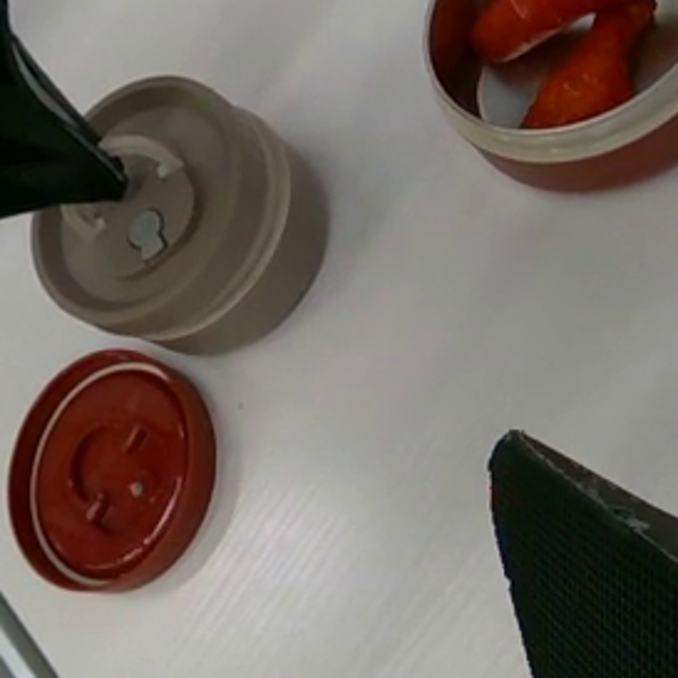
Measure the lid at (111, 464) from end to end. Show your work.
Physical size: about 11.7 cm
Edges: (111, 351), (111, 589)
Size in pixels = 589 - 351 = 238 px
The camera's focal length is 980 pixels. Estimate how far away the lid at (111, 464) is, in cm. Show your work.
Depth = focal length * physical size / size in pixels = 980 * 11.7 / 238 = 48.2 cm
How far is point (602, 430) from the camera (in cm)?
35.1
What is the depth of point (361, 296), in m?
0.428
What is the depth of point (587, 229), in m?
0.377
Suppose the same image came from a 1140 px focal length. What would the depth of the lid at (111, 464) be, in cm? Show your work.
Depth = focal length * physical size / size in pixels = 1140 * 11.7 / 238 = 56.0 cm
